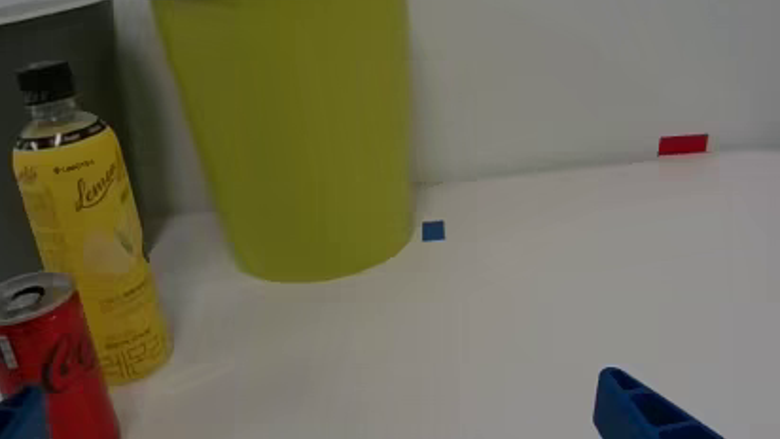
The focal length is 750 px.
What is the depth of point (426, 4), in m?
0.66
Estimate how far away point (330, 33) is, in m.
0.50
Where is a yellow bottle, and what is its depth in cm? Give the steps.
Position in the image: (89, 245)
Edge pixels: (38, 64), (133, 381)
Apparent size = √((133 - 38)² + (381 - 64)²) = 331 px
Actual size ≈ 20.9 cm
Distance = focal length · actual size / apparent size = 750 · 20.9 / 331 = 47.4 cm
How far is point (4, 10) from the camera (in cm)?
69.0
